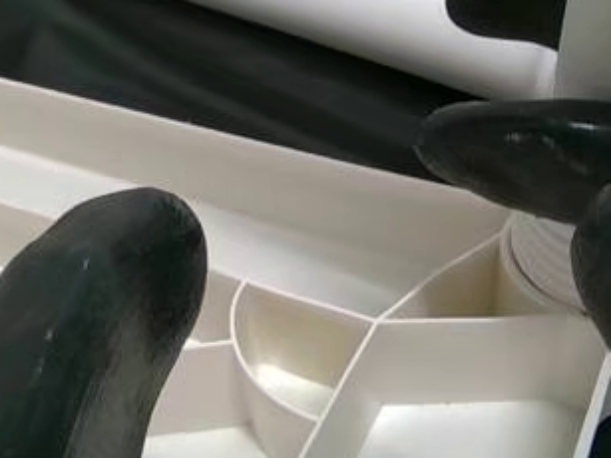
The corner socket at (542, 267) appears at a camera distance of 17.7 cm.
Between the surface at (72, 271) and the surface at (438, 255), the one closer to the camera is the surface at (72, 271).
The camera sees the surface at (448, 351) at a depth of 20.1 cm.
